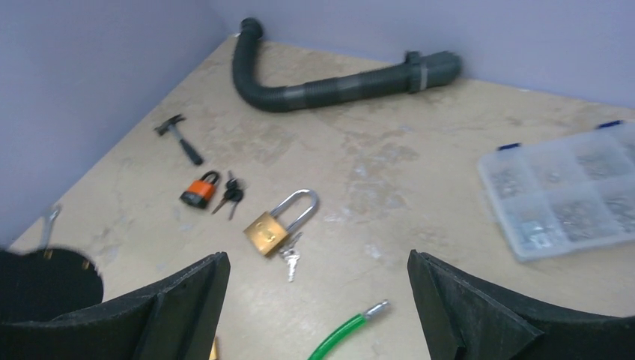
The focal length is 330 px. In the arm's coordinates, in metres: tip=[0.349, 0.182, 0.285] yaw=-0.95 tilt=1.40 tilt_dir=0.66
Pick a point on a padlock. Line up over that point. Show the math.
Padlock: pixel (267, 234)
Spot straight below the gripper: below the picture
Error right in the picture ≈ -0.141 m
Error up in the picture ≈ 0.167 m
Picture right, in the arm's axes = (cos(yaw), sin(yaw)) = (cos(-0.95), sin(-0.95)) = (0.582, -0.813)
Picture up, in the arm's axes = (-sin(yaw), cos(yaw)) = (0.813, 0.582)
Move = error right · picture right + error up · picture up = -0.141 · (0.582, -0.813) + 0.167 · (0.813, 0.582) = (0.054, 0.212) m
Target = tip + move = (0.349, 0.182) + (0.054, 0.212) = (0.403, 0.394) m
Distance to move = √(0.054² + 0.212²) = 0.219 m
Lined up before moving (within 0.02 m)? 0.219 ≥ 0.02, so no
